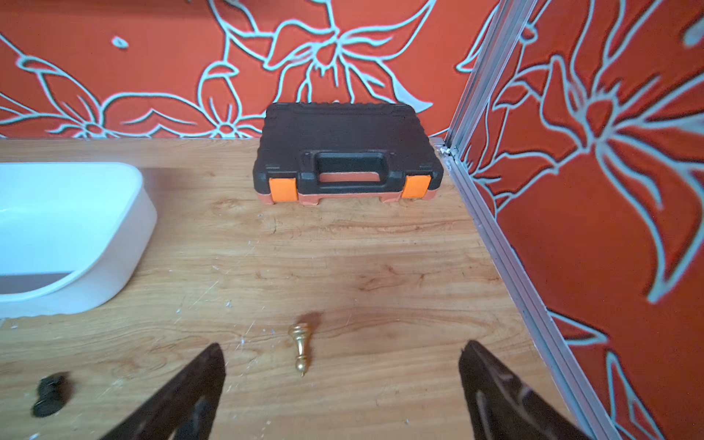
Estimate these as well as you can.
In this image, the depth of the spot at pixel (x=559, y=40) is roughly three hundred twenty millimetres.
From the camera's viewpoint, the farther of the spot at pixel (x=96, y=91) and the spot at pixel (x=159, y=417) is the spot at pixel (x=96, y=91).
Looking through the camera, the spot at pixel (x=286, y=356) is about two hundred forty-nine millimetres away.
In this image, the depth of the spot at pixel (x=418, y=378) is roughly two hundred forty-four millimetres.
